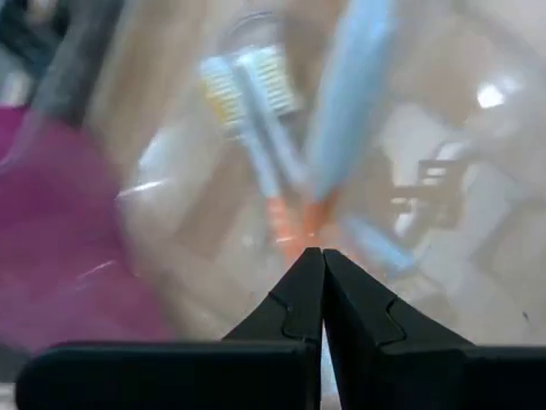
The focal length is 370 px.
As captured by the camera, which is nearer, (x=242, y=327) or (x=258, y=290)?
(x=242, y=327)

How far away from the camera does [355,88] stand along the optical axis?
6.53 inches

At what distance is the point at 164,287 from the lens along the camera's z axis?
0.206 m

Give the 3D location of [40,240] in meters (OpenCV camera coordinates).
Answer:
(-0.109, 0.017, 0.175)

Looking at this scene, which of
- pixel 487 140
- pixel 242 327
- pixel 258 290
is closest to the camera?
pixel 242 327

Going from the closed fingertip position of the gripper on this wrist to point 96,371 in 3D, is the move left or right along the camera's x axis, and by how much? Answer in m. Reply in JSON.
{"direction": "left", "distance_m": 0.031}

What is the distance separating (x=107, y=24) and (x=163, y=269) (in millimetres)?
127

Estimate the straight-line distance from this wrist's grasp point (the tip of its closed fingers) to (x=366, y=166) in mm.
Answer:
77

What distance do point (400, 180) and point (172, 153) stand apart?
4.48 inches

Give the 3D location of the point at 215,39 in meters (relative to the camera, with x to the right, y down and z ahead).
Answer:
(-0.027, -0.078, 0.176)

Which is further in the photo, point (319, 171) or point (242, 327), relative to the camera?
point (319, 171)

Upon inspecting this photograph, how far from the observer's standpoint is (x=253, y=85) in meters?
0.169

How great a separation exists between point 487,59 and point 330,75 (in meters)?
0.068

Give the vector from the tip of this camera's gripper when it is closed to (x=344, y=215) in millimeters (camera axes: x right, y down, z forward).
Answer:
(19, -15, 65)

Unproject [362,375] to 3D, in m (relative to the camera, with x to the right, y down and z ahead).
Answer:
(0.016, 0.030, 0.065)

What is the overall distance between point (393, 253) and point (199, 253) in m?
0.100

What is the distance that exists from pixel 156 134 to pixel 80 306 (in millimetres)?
93

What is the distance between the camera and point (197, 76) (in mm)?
181

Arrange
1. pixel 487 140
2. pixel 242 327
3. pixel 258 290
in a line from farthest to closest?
pixel 258 290 > pixel 487 140 > pixel 242 327

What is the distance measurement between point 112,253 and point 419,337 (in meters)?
0.178

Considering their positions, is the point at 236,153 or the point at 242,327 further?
the point at 236,153

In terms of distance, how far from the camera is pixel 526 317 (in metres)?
0.168

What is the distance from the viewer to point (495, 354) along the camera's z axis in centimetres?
3.5

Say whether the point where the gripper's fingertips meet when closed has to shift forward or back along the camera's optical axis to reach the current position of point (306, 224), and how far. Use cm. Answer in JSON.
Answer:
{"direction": "forward", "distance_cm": 7.1}

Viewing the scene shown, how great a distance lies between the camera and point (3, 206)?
0.546ft

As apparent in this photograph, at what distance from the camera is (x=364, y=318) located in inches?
2.59

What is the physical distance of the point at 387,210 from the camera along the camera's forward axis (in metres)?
0.171
